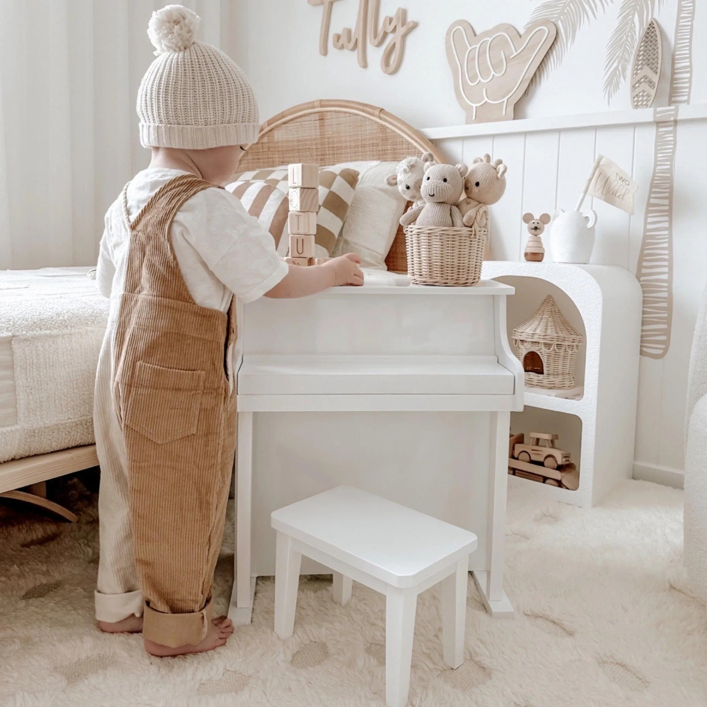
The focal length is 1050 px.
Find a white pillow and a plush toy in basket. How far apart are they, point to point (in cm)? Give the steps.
White pillow: pixel (371, 215), depth ≈ 240.7 cm
Plush toy in basket: pixel (442, 232), depth ≈ 174.1 cm
Difference in the image plane ≈ 15.9 cm
Depth difference = 240.7 - 174.1 = 66.6 cm
Total distance = sqrt(difference in the image plane^2 + depth difference^2) = sqrt(15.9^2 + 66.6^2) = 68.5 cm
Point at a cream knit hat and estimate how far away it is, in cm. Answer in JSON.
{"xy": [192, 90], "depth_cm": 158.4}
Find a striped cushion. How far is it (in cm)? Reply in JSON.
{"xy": [328, 198], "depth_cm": 232.6}
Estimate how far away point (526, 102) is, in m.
2.482
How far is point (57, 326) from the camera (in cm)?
172.2
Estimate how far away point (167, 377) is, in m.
1.588
